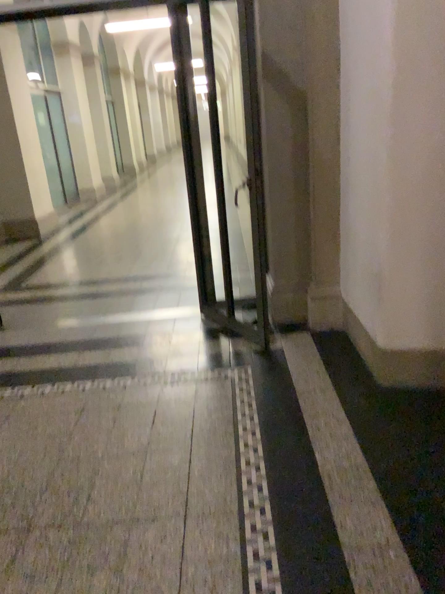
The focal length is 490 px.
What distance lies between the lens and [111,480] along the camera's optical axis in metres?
2.06

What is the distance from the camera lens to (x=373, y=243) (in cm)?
246

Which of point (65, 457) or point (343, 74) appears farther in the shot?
point (343, 74)

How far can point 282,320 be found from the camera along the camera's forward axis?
344cm

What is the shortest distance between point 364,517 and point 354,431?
1.65 feet

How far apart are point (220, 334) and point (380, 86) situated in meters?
1.80

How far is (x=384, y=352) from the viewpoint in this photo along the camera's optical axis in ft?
8.64

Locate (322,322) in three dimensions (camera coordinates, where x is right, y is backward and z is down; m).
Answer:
(0.68, -3.35, 0.22)

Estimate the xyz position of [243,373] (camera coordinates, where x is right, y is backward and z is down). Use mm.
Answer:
(124, -2807, 472)

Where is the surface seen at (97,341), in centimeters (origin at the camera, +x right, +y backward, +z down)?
(-86, -341, 35)

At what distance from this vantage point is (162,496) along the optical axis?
6.36ft

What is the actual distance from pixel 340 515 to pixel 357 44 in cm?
216

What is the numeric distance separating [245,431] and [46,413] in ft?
3.56

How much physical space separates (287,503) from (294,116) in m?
2.21

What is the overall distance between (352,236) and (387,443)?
4.10 feet

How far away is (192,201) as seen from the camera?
365cm

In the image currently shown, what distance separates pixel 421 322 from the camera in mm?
2436

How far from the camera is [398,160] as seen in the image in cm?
222

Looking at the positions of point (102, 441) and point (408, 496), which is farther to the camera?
point (102, 441)

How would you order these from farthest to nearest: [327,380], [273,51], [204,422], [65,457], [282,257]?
[282,257]
[273,51]
[327,380]
[204,422]
[65,457]

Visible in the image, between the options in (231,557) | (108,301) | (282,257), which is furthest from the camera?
(108,301)

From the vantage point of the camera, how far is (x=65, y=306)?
4.09 meters

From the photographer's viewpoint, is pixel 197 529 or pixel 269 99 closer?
pixel 197 529
